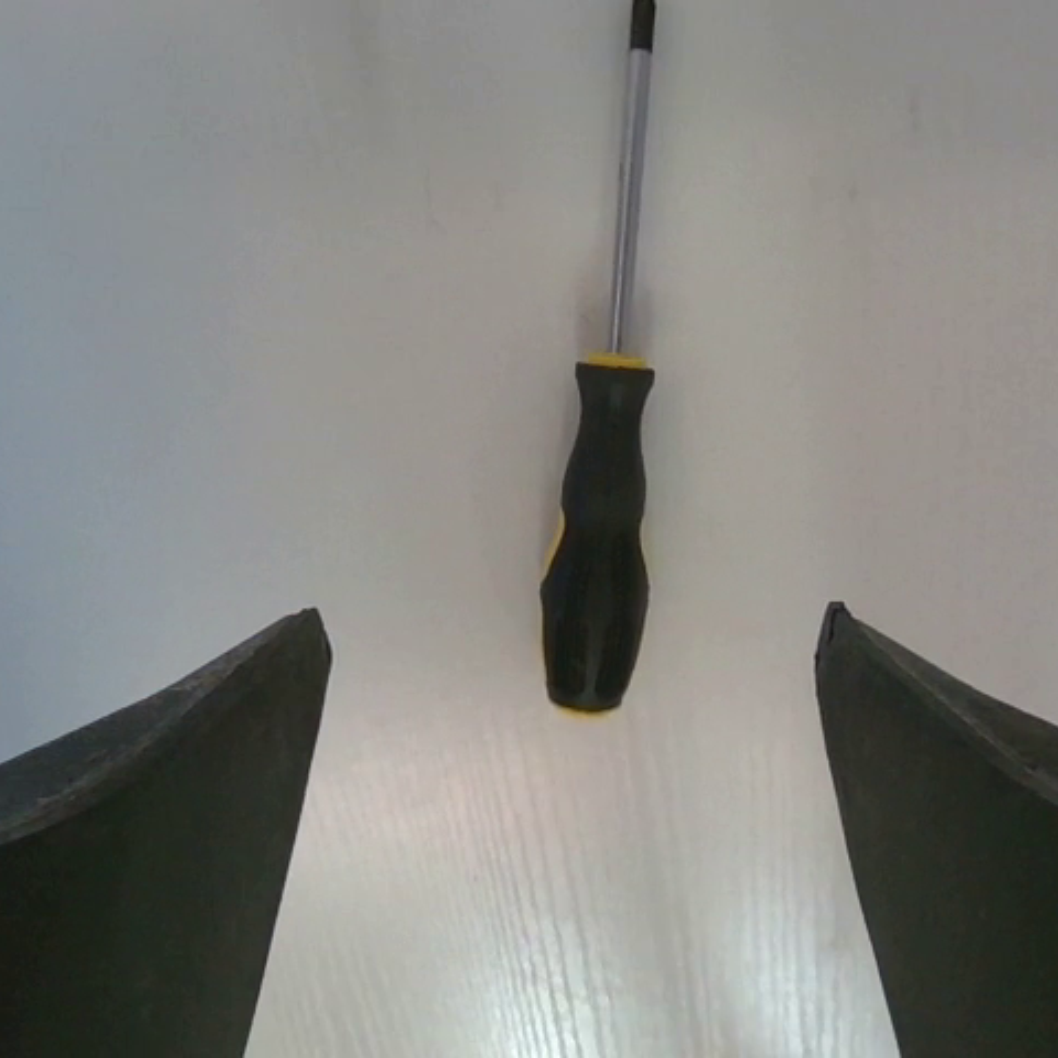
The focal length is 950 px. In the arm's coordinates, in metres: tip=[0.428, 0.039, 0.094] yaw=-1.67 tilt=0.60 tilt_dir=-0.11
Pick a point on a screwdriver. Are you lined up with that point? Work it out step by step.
Screwdriver: at (594, 594)
Going straight down, the gripper lands at: (568, 524)
Gap right in the picture ≈ 0.005 m
Gap up in the picture ≈ -0.015 m
Picture right, in the arm's axes = (cos(yaw), sin(yaw)) = (cos(-1.67), sin(-1.67)) = (-0.099, -0.995)
Picture up, in the arm's axes = (-sin(yaw), cos(yaw)) = (0.995, -0.099)
Move = gap right × picture right + gap up × picture up = 0.005 × (-0.099, -0.995) + (-0.015) × (0.995, -0.099) = (-0.015, -0.003) m
Goal = tip + move = (0.428, 0.039) + (-0.015, -0.003) = (0.413, 0.036) m
Distance to move = √((-0.015)² + (-0.003)²) = 0.015 m
Lined up (within 0.02 m)? 0.015 < 0.02, so yes
